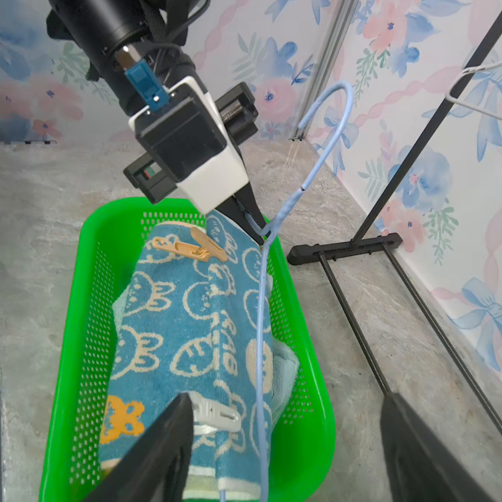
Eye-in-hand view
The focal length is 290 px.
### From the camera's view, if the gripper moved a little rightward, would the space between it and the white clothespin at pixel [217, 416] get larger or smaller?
Larger.

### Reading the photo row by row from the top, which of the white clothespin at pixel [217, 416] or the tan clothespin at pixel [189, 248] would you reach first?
The tan clothespin.

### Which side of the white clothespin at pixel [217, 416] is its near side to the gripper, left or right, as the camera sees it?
Right.

